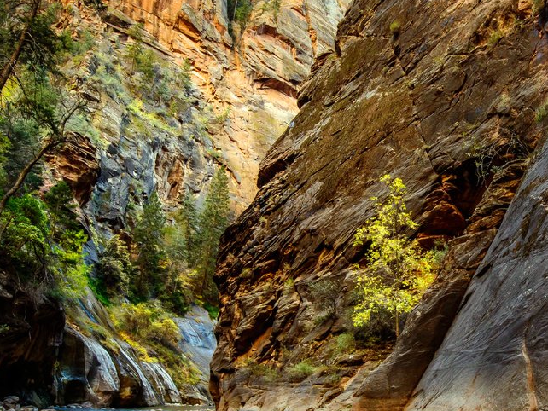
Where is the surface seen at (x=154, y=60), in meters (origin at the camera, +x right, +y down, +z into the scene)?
(-13.88, -17.00, 67.93)

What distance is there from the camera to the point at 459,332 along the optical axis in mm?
9654

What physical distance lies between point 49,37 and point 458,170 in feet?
47.7

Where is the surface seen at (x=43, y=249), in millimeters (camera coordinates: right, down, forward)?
(-8271, 1761, 19958)

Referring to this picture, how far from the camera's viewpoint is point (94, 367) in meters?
24.3

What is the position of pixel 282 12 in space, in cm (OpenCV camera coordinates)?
(195, -2831, 8275)

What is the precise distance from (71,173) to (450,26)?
28739 millimetres

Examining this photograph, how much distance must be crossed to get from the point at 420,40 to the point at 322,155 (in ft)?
20.6

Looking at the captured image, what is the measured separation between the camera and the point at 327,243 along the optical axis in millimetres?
20341

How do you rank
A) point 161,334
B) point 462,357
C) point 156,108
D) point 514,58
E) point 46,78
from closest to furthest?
point 462,357 < point 514,58 < point 46,78 < point 161,334 < point 156,108

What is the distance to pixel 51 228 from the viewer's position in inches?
1052

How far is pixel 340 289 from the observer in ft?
60.8

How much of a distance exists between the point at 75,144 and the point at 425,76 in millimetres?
27850

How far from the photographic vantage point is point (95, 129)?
161ft

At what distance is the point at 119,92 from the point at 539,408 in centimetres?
5608

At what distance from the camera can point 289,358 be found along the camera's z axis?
760 inches

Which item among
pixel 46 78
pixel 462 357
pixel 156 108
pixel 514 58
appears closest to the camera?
pixel 462 357

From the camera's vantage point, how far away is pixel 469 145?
16.3m

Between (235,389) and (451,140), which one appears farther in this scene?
(235,389)

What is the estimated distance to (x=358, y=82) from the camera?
25.0 meters

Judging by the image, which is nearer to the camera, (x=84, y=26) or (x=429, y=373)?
(x=429, y=373)

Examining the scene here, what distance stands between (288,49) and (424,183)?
6645 centimetres
